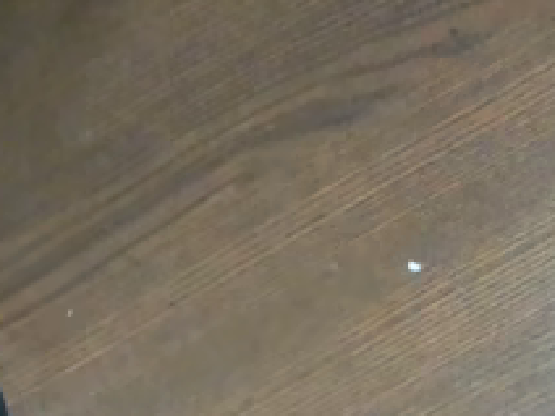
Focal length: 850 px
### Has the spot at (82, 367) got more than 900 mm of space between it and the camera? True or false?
False

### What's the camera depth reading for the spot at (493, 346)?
The camera is 315 mm from the spot at (493, 346).

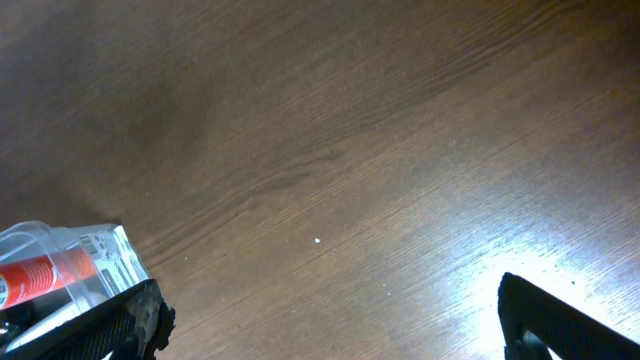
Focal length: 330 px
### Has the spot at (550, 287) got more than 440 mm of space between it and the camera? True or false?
False

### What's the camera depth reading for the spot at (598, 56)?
The camera is 310 mm from the spot at (598, 56).

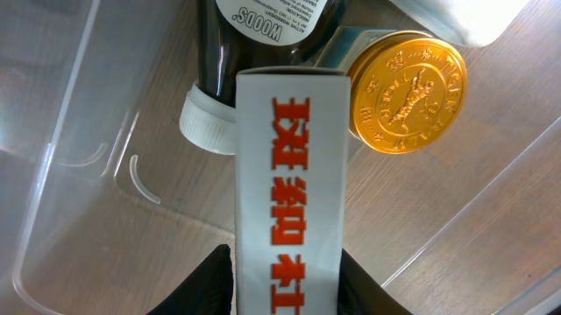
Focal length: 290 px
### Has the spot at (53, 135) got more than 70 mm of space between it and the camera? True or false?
True

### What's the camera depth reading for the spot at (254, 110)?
The camera is 66 mm from the spot at (254, 110).

